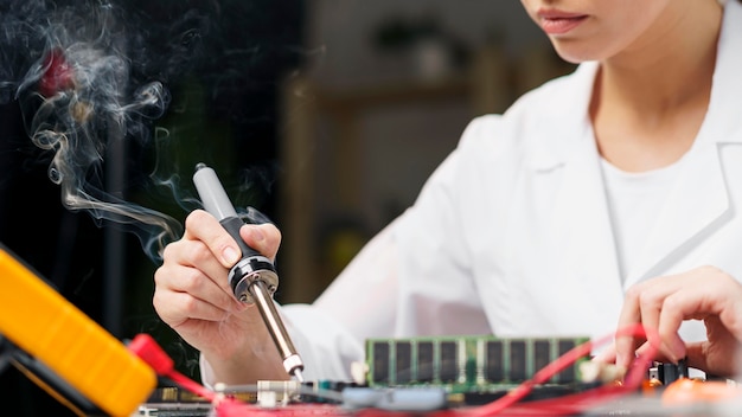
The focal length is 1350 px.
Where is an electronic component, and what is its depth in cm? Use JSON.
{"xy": [466, 361], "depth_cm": 76.6}
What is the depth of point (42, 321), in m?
0.701
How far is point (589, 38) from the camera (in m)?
1.083
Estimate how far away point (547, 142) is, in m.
1.300
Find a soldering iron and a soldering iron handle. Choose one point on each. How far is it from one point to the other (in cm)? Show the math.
Soldering iron: pixel (248, 268), depth ≈ 91.2 cm
Soldering iron handle: pixel (219, 205), depth ≈ 96.6 cm
Offset in the image plane ≈ 5.0 cm
Depth offset = 96.6 - 91.2 = 5.4 cm
Distance = sqrt(offset in the image plane^2 + depth offset^2) = sqrt(5.0^2 + 5.4^2) = 7.4 cm
